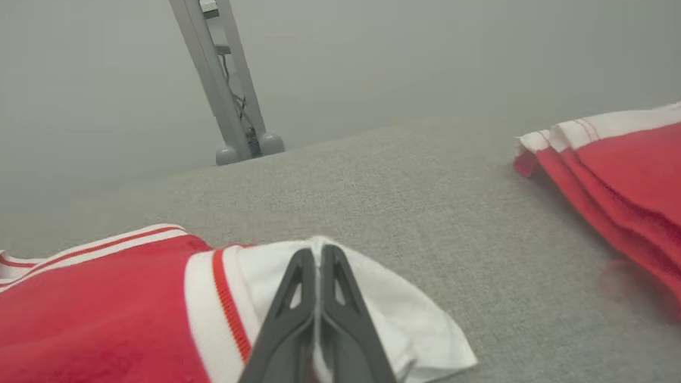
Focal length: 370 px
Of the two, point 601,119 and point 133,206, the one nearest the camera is point 601,119.
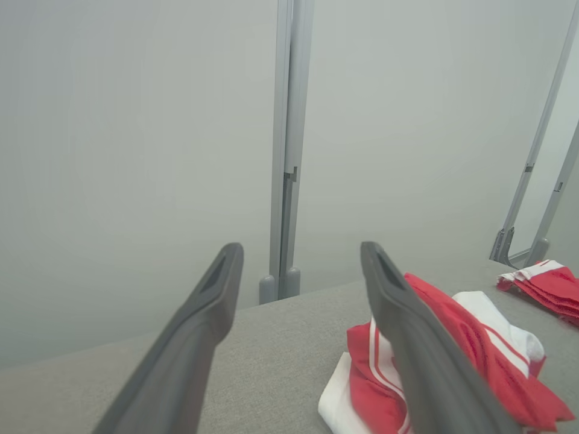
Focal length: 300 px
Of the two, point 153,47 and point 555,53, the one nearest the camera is point 153,47.
